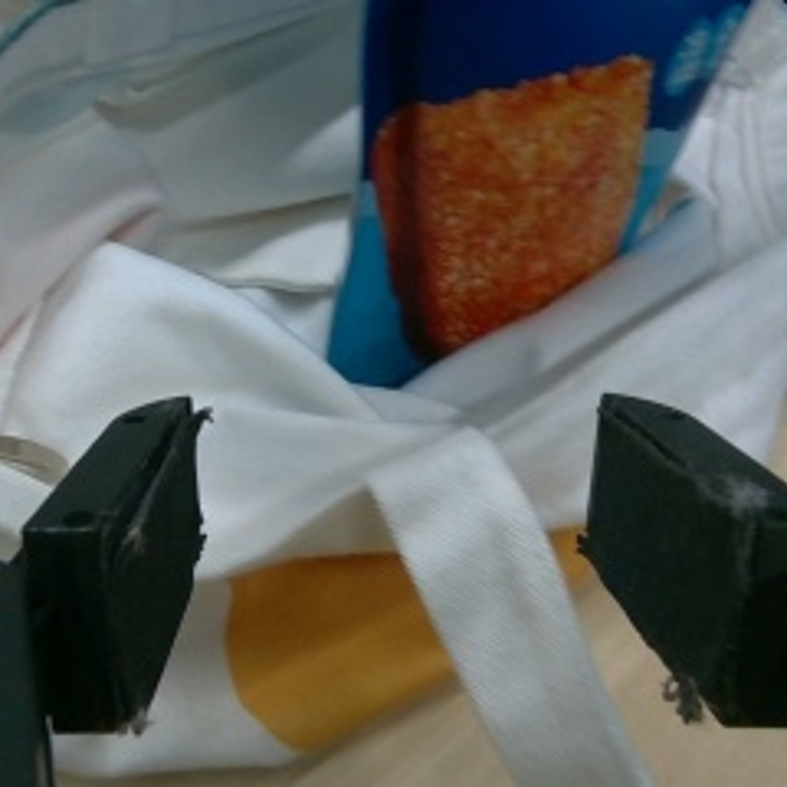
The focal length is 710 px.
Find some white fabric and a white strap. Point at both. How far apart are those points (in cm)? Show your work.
White fabric: at (129, 290), depth ~ 17.9 cm
White strap: at (454, 503), depth ~ 9.8 cm
Gap across the image ~ 8.0 cm
Depth gap = 17.9 - 9.8 = 8.1 cm
Distance = sqrt(gap across the image**2 + depth gap**2) = sqrt(8.0**2 + 8.1**2) = 11.4 cm
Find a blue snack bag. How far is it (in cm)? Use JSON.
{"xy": [532, 96], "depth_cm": 14.5}
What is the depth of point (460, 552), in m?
0.096
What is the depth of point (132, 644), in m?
0.072
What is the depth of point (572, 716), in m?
0.100
